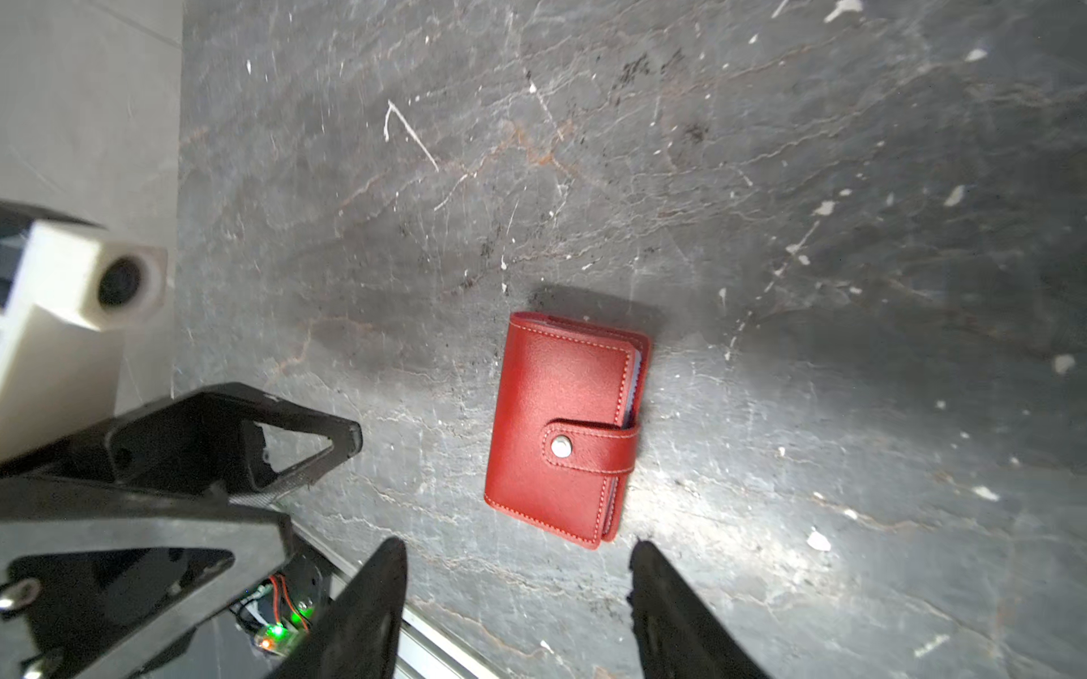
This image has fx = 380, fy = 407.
The red card holder width?
77 millimeters

what depth is the red card holder at
185 millimeters

